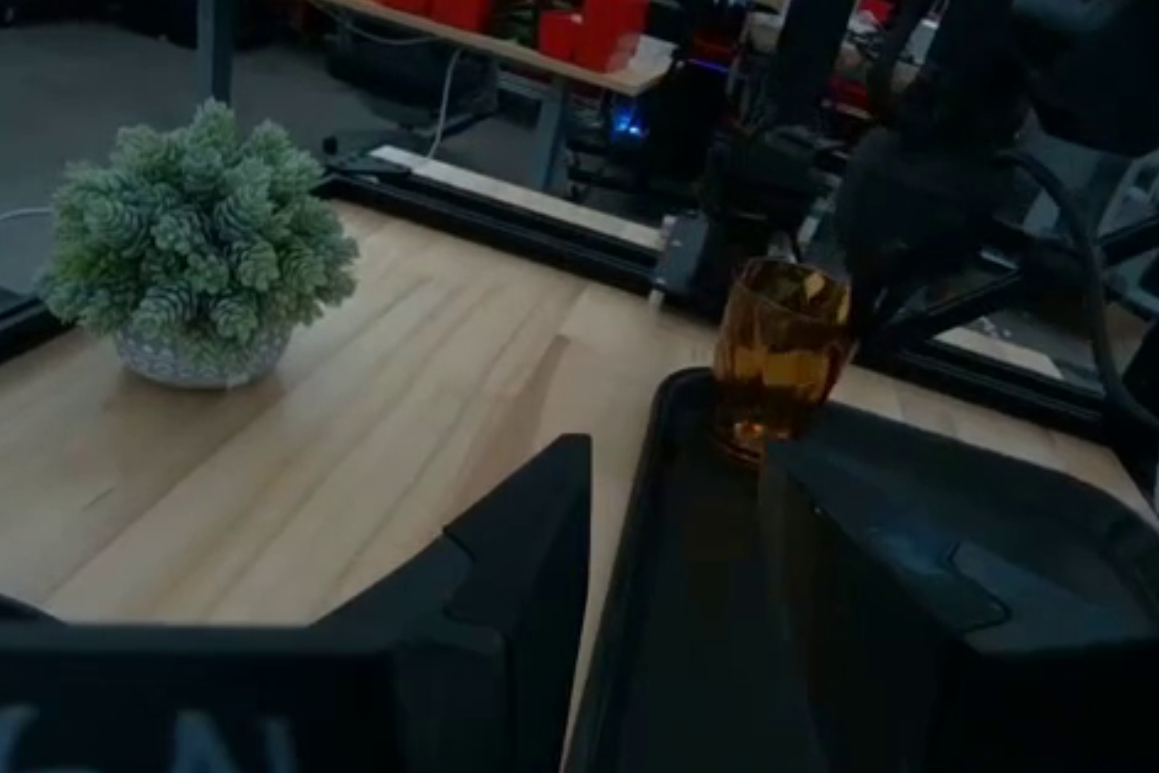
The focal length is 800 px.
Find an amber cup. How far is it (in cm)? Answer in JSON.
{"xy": [783, 350], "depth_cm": 47.2}
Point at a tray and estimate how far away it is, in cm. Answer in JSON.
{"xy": [695, 700], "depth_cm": 33.6}
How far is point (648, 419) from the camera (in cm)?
50.8
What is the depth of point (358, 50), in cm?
306.3
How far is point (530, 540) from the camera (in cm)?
7.3
